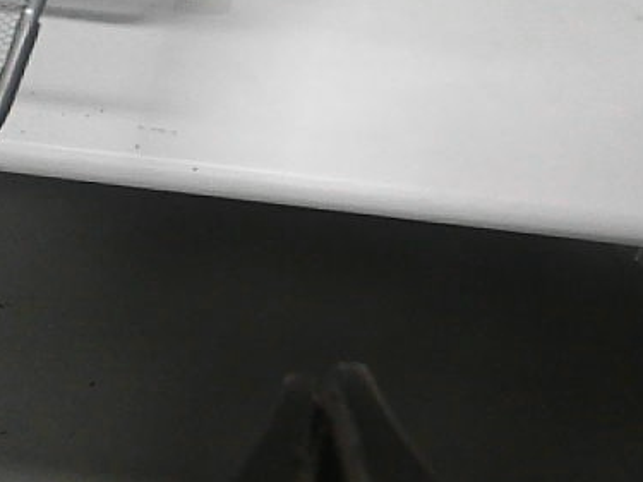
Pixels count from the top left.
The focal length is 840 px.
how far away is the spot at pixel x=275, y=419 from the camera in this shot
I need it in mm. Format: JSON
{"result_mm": 99}
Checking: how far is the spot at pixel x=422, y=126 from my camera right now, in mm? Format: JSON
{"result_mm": 423}
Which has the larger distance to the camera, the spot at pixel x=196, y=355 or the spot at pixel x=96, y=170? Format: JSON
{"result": "spot at pixel x=196, y=355"}
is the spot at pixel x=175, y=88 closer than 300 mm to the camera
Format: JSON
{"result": false}
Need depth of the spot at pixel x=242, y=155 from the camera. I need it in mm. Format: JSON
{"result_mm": 416}
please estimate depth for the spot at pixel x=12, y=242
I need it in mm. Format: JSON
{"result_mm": 1229}
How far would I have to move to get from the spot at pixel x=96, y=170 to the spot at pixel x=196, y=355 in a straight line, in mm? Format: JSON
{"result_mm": 767}
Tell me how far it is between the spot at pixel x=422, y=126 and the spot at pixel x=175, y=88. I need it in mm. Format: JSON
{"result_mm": 128}
